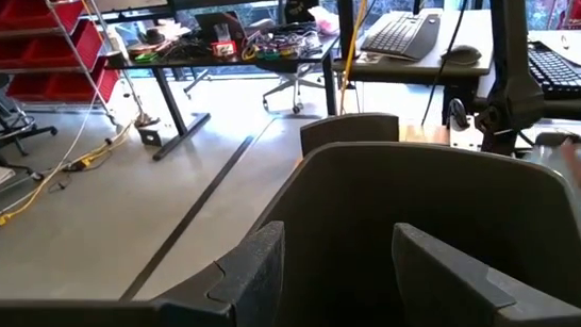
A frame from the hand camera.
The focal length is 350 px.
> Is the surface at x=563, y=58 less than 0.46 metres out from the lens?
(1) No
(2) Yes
(1) No
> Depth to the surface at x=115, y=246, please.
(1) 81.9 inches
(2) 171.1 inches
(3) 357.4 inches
(1) 81.9 inches
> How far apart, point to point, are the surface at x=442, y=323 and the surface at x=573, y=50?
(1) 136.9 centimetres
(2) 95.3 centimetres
(1) 136.9 centimetres
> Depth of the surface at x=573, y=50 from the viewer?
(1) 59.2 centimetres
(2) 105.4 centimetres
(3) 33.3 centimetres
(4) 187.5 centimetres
(2) 105.4 centimetres
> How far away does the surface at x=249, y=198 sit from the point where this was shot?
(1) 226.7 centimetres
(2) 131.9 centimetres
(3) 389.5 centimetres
(1) 226.7 centimetres
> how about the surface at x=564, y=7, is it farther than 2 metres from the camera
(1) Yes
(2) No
(1) Yes
